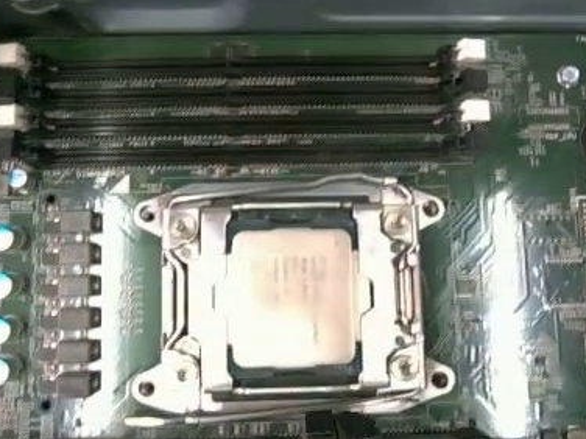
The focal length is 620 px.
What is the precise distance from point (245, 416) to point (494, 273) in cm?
9.4

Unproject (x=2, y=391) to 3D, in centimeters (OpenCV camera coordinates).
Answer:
(-9.2, 5.5, 19.8)

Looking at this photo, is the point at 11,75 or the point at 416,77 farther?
the point at 416,77

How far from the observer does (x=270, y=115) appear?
0.684ft

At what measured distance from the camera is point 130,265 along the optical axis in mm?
203

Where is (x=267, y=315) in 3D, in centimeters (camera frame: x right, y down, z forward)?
(-0.8, 3.0, 19.5)

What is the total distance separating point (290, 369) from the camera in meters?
0.196

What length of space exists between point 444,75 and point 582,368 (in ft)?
0.353

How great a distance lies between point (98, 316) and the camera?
0.658 feet

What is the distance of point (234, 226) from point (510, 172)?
0.315ft

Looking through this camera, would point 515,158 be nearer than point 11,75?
No

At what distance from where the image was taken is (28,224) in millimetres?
204

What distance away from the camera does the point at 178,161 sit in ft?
0.676

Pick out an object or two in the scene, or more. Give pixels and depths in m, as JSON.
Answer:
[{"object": "motherboard", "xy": [582, 274], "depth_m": 0.208}]

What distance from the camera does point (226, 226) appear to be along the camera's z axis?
20.0 centimetres

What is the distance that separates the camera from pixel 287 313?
0.196 meters
